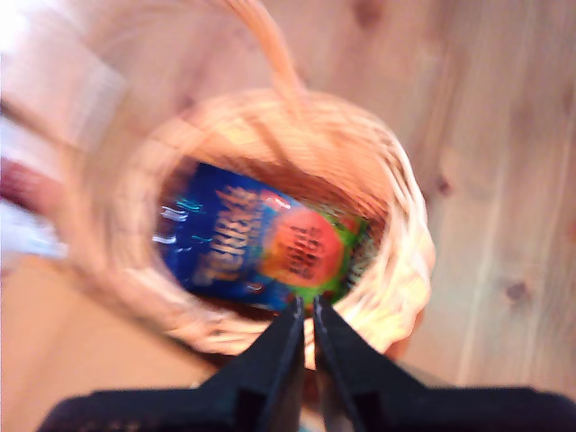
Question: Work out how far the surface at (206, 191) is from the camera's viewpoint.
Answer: About 317 millimeters

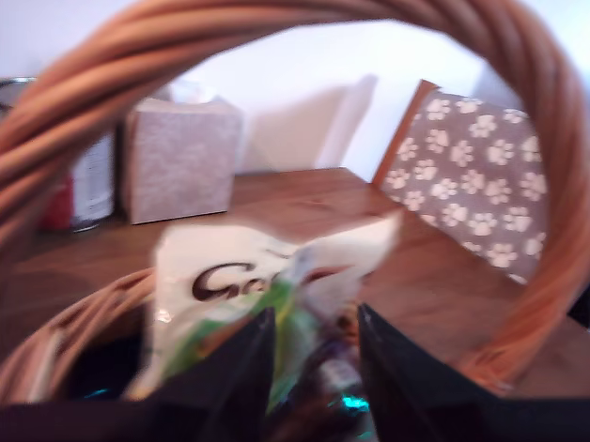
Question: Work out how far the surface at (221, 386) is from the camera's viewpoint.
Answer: About 85 millimeters

